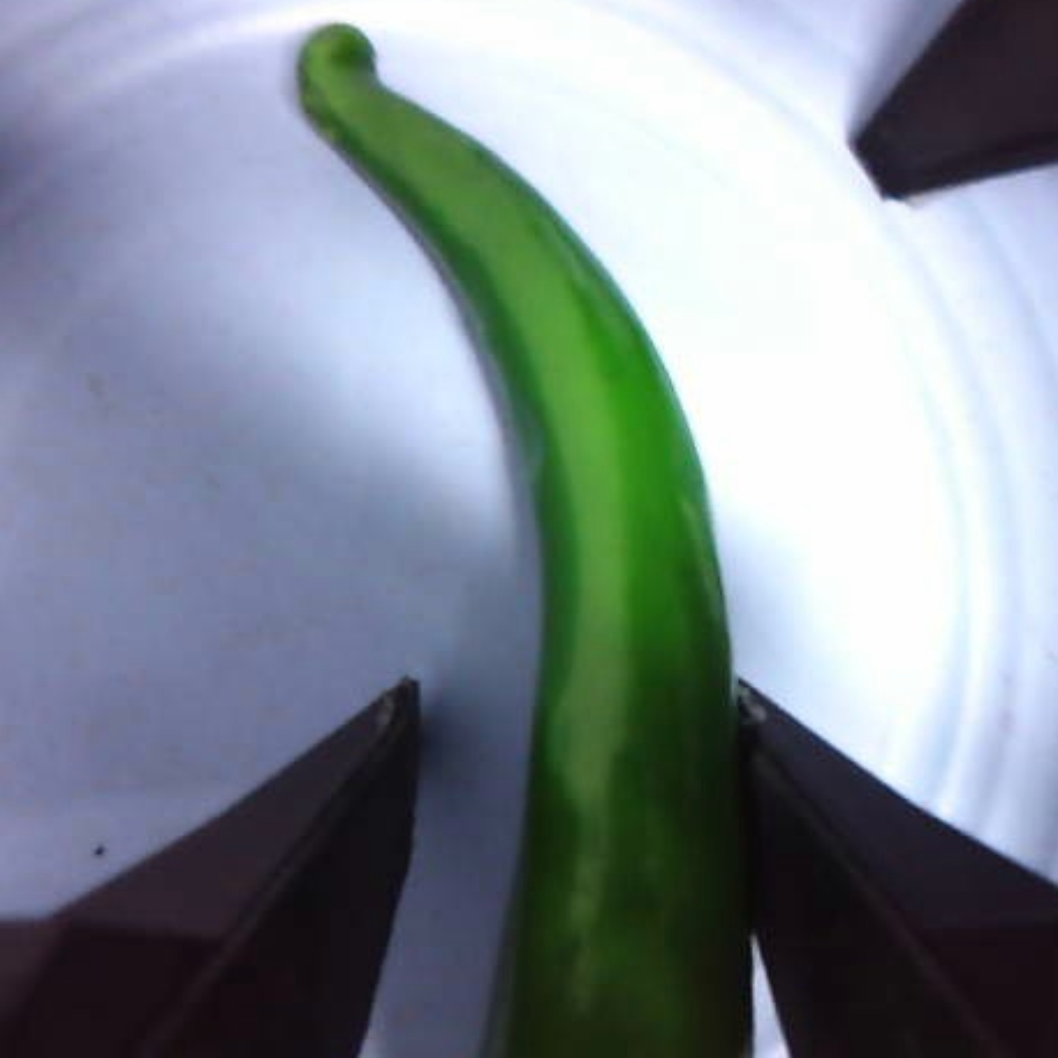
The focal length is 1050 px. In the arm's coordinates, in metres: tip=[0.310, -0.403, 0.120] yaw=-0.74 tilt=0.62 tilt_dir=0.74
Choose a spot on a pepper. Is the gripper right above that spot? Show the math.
Pepper: at (600, 644)
Spot straight below the gripper: (570, 716)
Offset right in the image ~ 0.002 m
Offset up in the image ~ 0.006 m
Image right, in the arm's axes = (cos(yaw), sin(yaw)) = (cos(-0.74), sin(-0.74)) = (0.738, -0.674)
Image up, in the arm's axes = (-sin(yaw), cos(yaw)) = (0.674, 0.738)
Move = offset right * image right + offset up * image up = 0.002 * (0.738, -0.674) + 0.006 * (0.674, 0.738) = (0.006, 0.003) m
Goal = tip + move = (0.310, -0.403) + (0.006, 0.003) = (0.316, -0.400) m
Length of the move = sqrt(0.006**2 + 0.003**2) = 0.007 m
Lined up (within 0.02 m)? 0.007 < 0.02, so yes
